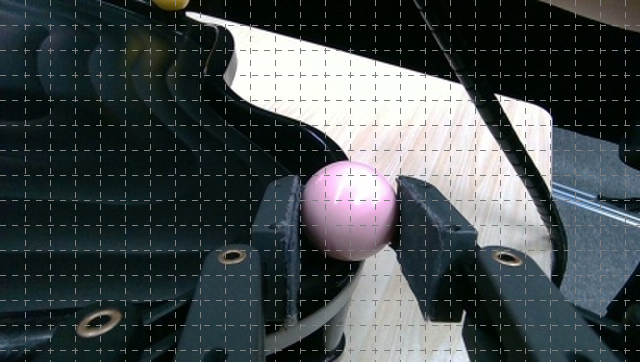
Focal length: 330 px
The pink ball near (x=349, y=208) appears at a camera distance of ninety-one millimetres.
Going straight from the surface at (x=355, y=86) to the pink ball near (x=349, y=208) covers three hundred fifty-three millimetres.
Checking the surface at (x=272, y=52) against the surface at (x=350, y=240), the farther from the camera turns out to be the surface at (x=272, y=52).
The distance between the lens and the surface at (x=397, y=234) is one hundred one millimetres.
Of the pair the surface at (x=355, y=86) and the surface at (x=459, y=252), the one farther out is the surface at (x=355, y=86).
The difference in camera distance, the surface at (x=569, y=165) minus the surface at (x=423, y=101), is nine hundred forty-three millimetres.
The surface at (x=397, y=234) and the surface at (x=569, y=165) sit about one thousand six hundred four millimetres from each other.
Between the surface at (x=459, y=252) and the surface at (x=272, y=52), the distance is four hundred sixty-three millimetres.
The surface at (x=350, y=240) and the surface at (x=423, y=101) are three hundred fifty-two millimetres apart.
